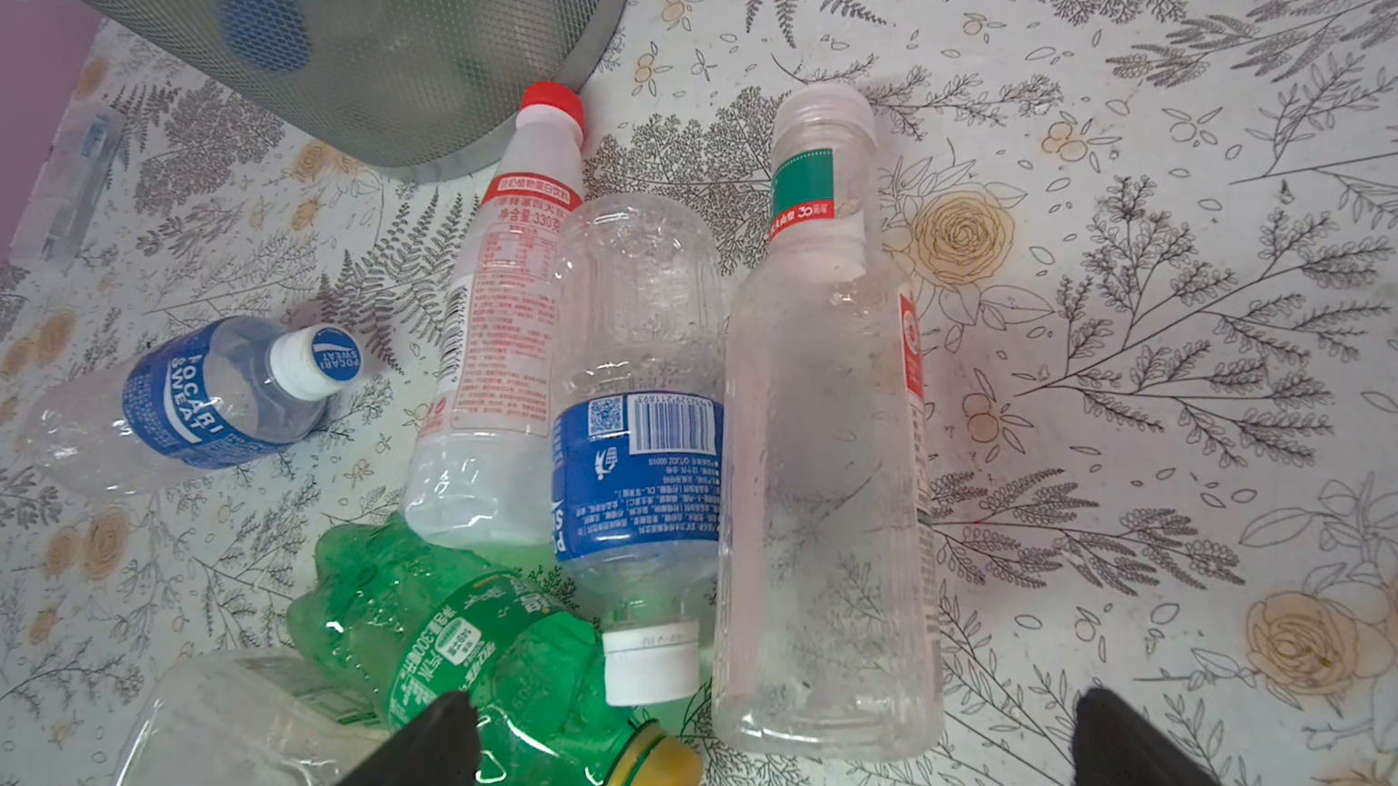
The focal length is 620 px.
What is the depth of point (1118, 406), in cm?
20.9
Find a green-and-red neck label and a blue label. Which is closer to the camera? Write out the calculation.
Green-and-red neck label: at (808, 170), depth ≈ 21.5 cm
Blue label: at (637, 444), depth ≈ 19.3 cm
Depths: 19.3 < 21.5
Closer: blue label
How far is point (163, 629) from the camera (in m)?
0.32
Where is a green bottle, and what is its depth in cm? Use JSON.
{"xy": [418, 623], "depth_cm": 20.5}
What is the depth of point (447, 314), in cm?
24.0
